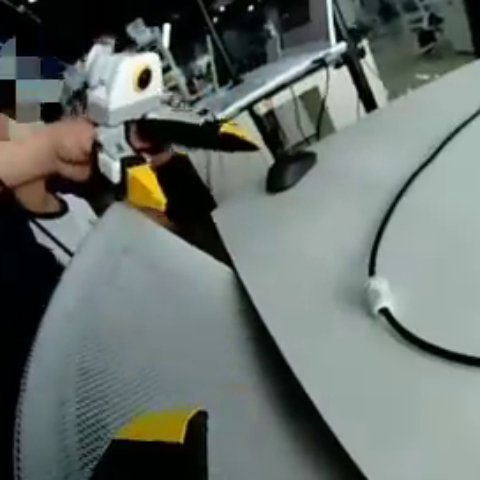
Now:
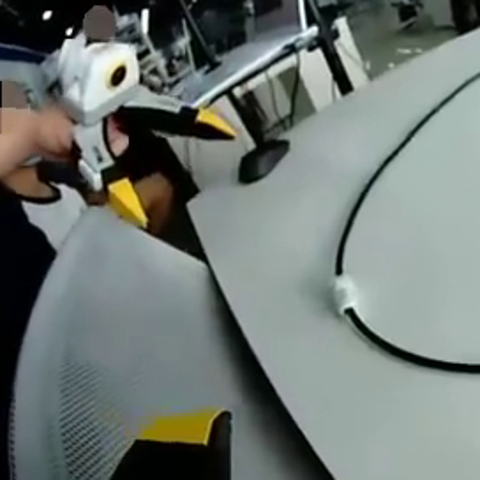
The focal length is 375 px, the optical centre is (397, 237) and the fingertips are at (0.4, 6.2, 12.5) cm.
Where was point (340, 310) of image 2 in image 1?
[374, 310]
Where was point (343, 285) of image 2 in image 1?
[376, 285]
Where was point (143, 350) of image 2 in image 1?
[162, 351]
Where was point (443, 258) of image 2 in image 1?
[474, 261]
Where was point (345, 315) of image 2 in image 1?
[379, 314]
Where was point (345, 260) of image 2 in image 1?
[377, 263]
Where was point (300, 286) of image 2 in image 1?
[331, 289]
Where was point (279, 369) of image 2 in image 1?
[308, 372]
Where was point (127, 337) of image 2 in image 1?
[149, 335]
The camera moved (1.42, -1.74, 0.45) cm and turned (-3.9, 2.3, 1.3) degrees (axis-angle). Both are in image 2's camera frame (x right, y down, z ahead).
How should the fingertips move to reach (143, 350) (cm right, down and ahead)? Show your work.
Match in image 1: (162, 351)
Lens distortion: too large to triangulate
Depth by eye ≈ 24.2 cm
Right of the camera ≈ -20.5 cm
Down from the camera ≈ 9.1 cm
From the fingertips = (right, down, depth) - fingertips = (-20.5, 9.1, 24.2) - (0.4, 6.2, 12.5) = (-20.9, 2.9, 11.7) cm
Would closing now pinch that exact spot? no
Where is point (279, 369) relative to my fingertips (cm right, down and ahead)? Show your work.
Match in image 1: (308, 372)
Lens distortion: too large to triangulate
Depth by eye ≈ 26.8 cm
Right of the camera ≈ -9.1 cm
Down from the camera ≈ 10.2 cm
From the fingertips = (right, down, depth) - fingertips = (-9.1, 10.2, 26.8) - (0.4, 6.2, 12.5) = (-9.5, 4.0, 14.3) cm
Would closing now pinch that exact spot? no
